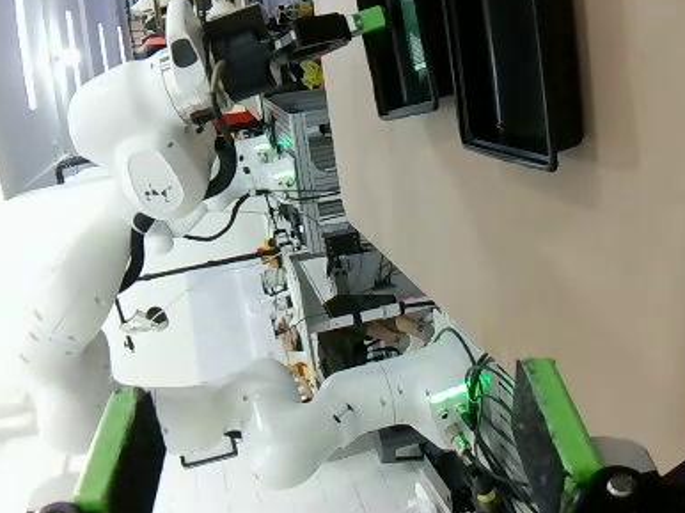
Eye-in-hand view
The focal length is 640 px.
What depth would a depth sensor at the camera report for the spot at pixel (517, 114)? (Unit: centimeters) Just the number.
43.8
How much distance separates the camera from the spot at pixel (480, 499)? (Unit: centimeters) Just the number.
97.1
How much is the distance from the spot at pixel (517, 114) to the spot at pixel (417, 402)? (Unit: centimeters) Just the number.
66.6
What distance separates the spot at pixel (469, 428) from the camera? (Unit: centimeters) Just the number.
100.2
